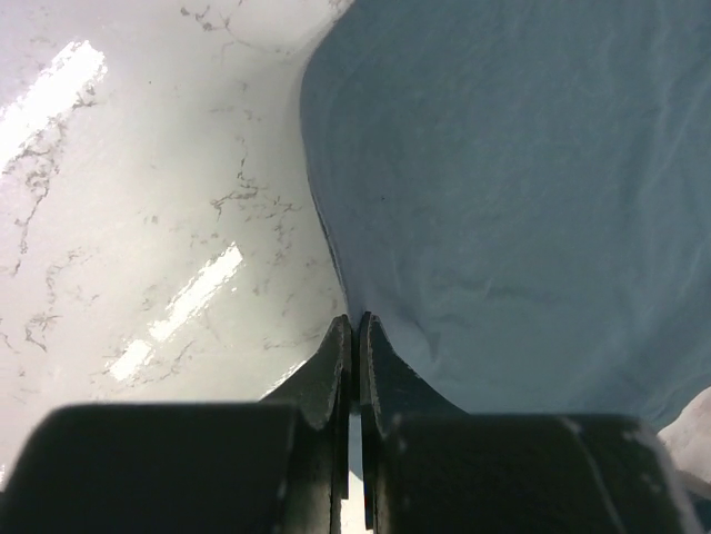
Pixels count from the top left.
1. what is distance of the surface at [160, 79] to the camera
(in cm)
19 centimetres.
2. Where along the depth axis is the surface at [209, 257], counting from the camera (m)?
0.23 metres.
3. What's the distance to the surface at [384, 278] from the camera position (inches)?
The camera is 11 inches from the surface at [384, 278].
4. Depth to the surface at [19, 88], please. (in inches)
I'd estimate 7 inches.
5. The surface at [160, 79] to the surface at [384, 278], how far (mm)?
It comes to 165 millimetres.
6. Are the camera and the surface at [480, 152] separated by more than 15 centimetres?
yes
